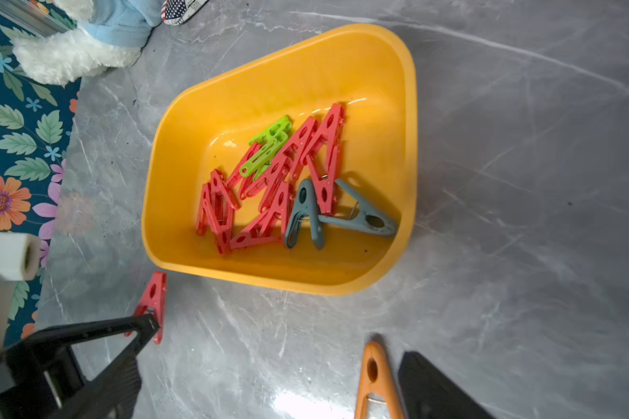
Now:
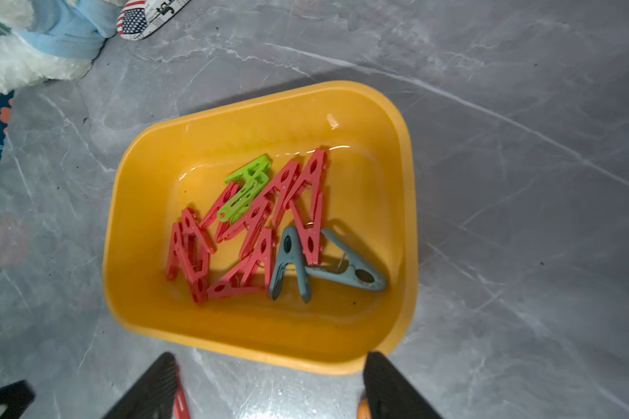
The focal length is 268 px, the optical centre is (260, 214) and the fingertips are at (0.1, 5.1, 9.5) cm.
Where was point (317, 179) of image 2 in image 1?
[333, 133]
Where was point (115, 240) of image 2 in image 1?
[153, 198]
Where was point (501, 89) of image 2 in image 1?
[533, 24]
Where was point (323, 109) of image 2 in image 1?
[338, 60]
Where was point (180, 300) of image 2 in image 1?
[207, 252]
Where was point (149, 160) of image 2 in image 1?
[182, 125]
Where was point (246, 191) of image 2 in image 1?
[266, 149]
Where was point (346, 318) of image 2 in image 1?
[357, 264]
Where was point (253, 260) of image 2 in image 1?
[271, 213]
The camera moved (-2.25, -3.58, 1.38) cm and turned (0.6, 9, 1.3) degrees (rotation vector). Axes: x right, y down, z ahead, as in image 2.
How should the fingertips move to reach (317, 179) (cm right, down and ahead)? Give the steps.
Match in image 1: (333, 133)
Lens distortion: small, but non-square pixels can throw off triangulation
Depth by eye ~ 22.1 cm
Right of the camera ~ 4.7 cm
Down from the camera ~ -2.7 cm
Offset = (right, down, depth) - fingertips = (4.7, -2.7, 22.1) - (0.1, 5.1, 9.5) = (4.6, -7.8, 12.6) cm
Between the fingers? no
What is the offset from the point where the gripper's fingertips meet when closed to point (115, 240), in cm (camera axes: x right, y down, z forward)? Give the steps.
Match in image 1: (153, 198)
Lens distortion: small, but non-square pixels can throw off triangulation
Depth by eye ~ 23.8 cm
Right of the camera ~ -12.9 cm
Down from the camera ~ 2.1 cm
Offset = (right, down, depth) - fingertips = (-12.9, 2.1, 23.8) - (0.1, 5.1, 9.5) = (-13.0, -3.0, 14.3) cm
Between the fingers? no
